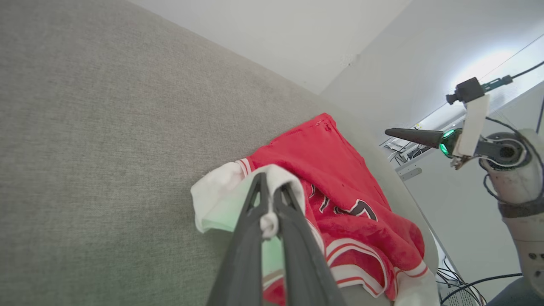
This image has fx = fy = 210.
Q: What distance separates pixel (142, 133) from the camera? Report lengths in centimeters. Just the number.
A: 17.5
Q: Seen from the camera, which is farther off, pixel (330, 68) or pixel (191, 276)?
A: pixel (330, 68)
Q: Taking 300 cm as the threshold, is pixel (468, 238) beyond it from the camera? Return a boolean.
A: false
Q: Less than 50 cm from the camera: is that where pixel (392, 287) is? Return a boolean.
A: true
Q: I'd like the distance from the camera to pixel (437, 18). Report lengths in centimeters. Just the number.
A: 74.8
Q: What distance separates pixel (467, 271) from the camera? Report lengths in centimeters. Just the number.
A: 117.0
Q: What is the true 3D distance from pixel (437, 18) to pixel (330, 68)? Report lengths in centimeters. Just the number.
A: 44.9
